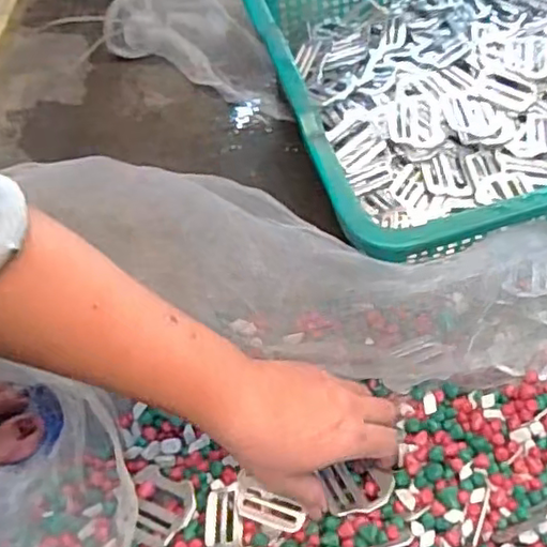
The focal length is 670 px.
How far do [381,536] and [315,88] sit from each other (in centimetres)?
41.3

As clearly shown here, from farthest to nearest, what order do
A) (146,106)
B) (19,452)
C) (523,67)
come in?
1. (146,106)
2. (523,67)
3. (19,452)

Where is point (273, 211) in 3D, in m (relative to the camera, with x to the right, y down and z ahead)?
(0.002, -0.046, 0.505)

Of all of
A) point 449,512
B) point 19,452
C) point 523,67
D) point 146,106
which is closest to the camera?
point 449,512

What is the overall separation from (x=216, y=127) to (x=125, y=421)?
0.32 meters

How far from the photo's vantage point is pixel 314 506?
1.425 ft

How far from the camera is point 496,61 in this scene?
630 mm

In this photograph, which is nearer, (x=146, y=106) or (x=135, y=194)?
(x=135, y=194)

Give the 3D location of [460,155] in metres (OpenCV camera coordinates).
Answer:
(0.168, -0.105, 0.587)

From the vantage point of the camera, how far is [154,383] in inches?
14.26

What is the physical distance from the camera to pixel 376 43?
0.68 meters

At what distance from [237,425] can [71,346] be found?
0.10m

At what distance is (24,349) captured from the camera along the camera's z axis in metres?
0.34

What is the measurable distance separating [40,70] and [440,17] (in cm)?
42.1

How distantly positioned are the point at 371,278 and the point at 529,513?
191mm

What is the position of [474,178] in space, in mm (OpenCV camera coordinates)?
(178, -84, 576)

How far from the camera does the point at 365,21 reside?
2.311 feet

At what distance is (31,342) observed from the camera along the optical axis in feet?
1.12

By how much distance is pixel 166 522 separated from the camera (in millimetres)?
471

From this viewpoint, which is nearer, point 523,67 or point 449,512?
point 449,512

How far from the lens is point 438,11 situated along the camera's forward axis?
0.69 m

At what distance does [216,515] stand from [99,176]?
0.26 metres
